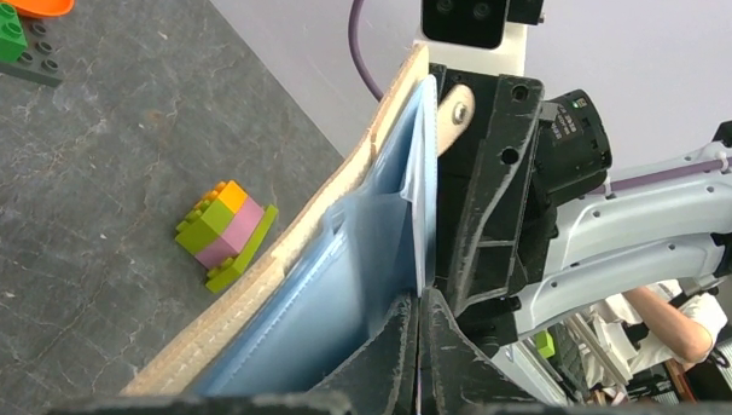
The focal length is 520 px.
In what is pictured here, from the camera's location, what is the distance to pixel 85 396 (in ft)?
0.953

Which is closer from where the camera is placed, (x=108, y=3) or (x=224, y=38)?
(x=108, y=3)

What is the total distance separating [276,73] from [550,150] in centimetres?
49.0

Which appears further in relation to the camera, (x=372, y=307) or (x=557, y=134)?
(x=557, y=134)

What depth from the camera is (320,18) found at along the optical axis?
69.2 centimetres

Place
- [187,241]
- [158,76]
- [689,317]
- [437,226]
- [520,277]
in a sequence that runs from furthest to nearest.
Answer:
1. [689,317]
2. [158,76]
3. [187,241]
4. [520,277]
5. [437,226]

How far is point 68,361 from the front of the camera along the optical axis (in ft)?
0.967

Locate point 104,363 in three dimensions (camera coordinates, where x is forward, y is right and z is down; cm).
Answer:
(30.9, -14.7, 8.9)

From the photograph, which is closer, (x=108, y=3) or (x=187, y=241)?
(x=187, y=241)

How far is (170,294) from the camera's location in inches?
14.66

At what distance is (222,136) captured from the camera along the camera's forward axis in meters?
0.529

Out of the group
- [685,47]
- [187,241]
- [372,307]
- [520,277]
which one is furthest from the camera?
[685,47]

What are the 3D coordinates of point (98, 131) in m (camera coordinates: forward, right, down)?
(0.407, -0.193, -0.055)

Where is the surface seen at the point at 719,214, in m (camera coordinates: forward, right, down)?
(0.375, 0.274, 0.005)

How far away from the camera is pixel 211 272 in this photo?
0.405 m

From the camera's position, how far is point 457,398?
0.072 m

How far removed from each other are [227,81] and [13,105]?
0.254 metres

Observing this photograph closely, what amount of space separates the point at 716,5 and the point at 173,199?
0.644 meters

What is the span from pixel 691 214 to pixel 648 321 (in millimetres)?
1065

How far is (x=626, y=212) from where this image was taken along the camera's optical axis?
374 mm

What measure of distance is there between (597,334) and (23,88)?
132.2 cm

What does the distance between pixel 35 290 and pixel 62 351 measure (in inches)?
1.46

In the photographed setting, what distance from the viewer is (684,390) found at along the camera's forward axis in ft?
9.028
